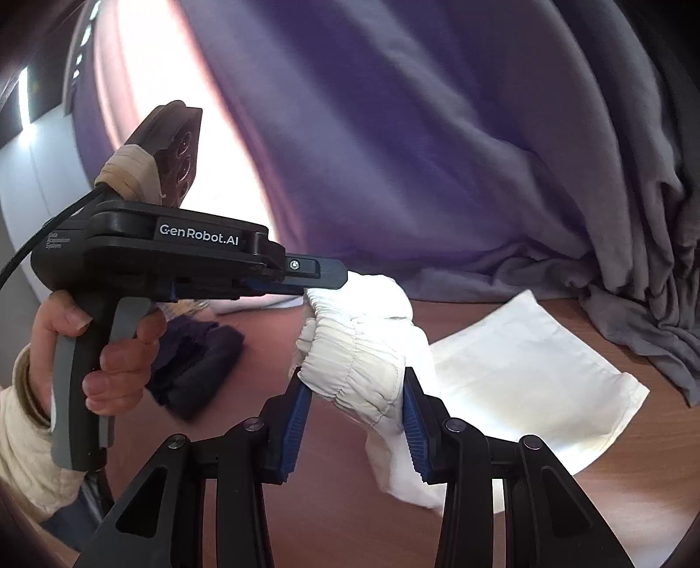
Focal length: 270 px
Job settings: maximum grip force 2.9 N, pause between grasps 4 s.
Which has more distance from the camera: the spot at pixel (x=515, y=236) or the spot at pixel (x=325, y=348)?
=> the spot at pixel (x=515, y=236)
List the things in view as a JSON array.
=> ["handheld gripper", "gripper jaws", "hand", "white cloth item", "dark cloth", "curtain", "wooden table", "black cable"]
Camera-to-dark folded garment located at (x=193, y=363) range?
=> 398 millimeters
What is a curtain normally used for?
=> A curtain is normally used to block light or give privacy.
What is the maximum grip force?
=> The maximum grip force is 2.9 N.
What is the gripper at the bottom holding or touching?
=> A white gathered cloth item
